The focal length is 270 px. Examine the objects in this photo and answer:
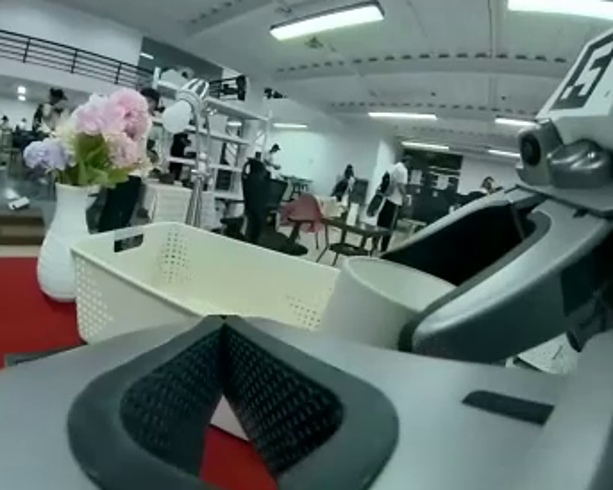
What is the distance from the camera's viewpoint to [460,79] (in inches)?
127.62

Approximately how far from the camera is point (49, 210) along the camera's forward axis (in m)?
2.107

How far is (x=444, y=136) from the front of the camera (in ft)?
15.569

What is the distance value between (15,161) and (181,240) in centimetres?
480.3

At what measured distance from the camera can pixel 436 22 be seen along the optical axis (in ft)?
7.099

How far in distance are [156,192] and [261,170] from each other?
866 mm

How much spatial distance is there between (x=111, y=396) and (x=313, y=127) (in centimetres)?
528.9

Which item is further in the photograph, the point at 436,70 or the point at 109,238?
the point at 436,70

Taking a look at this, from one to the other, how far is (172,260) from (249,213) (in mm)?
1704

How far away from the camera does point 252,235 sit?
2190 millimetres

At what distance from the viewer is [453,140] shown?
186.28 inches

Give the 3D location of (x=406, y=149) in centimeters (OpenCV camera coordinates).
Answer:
(196.7, -172.4, 505.9)

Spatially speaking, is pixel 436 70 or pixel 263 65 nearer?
pixel 436 70

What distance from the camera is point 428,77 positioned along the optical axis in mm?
3363

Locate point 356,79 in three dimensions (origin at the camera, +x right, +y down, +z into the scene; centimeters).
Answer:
(88.8, -243.3, 373.7)

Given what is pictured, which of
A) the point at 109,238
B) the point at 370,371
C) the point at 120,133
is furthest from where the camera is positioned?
the point at 109,238

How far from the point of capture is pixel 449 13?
1.984 metres

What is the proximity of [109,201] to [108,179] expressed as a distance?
76.61 inches

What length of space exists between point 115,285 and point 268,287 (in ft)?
0.881

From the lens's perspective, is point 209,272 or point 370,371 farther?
point 209,272

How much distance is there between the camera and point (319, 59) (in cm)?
337.3

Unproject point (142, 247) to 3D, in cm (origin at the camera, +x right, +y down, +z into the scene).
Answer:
(-27.5, 1.4, 40.6)

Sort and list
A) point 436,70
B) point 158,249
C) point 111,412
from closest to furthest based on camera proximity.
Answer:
point 111,412 < point 158,249 < point 436,70
